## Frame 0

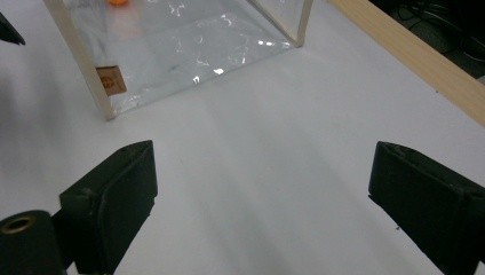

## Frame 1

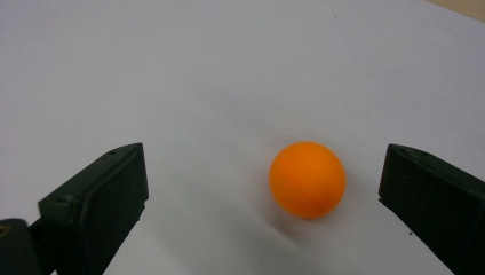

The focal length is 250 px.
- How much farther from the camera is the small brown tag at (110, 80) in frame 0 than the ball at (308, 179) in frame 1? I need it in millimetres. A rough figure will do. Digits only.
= 94
